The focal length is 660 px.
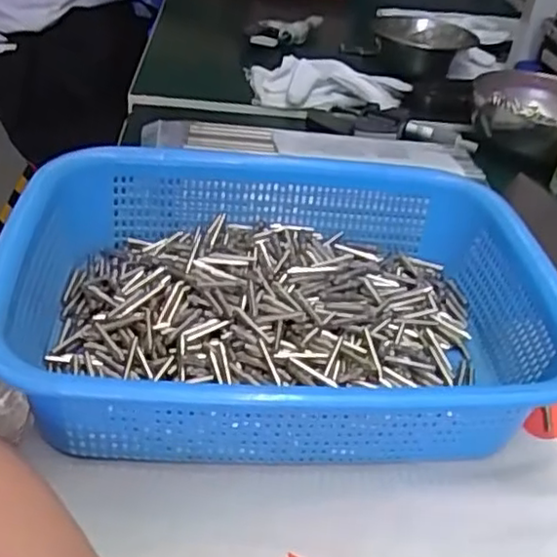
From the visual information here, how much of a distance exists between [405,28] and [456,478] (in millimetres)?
637

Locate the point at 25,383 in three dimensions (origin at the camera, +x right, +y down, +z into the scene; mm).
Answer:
(-97, 41, 256)

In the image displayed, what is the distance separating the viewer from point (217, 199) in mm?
433

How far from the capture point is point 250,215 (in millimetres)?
443

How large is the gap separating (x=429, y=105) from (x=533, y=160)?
0.135 metres

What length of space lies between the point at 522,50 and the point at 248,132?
362 mm

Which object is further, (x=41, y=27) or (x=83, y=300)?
(x=41, y=27)

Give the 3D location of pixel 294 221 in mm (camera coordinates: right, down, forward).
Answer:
(11, -39, 453)

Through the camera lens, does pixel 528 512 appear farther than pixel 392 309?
No

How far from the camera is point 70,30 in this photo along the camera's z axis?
1.029 metres

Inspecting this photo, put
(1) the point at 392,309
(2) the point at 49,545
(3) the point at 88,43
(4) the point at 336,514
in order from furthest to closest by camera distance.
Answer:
1. (3) the point at 88,43
2. (1) the point at 392,309
3. (4) the point at 336,514
4. (2) the point at 49,545

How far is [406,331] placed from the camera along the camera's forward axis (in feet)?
1.272

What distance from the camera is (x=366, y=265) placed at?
1.403 ft

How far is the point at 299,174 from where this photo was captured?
0.429 meters

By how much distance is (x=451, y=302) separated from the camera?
0.429m

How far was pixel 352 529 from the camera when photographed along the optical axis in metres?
0.300

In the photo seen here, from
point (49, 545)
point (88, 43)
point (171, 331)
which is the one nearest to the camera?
point (49, 545)

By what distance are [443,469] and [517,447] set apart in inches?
1.79

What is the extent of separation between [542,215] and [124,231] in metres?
0.327

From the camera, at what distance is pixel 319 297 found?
386 mm

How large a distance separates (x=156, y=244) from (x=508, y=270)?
0.723ft

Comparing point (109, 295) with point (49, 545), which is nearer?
point (49, 545)

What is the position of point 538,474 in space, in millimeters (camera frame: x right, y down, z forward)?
(133, 100, 336)
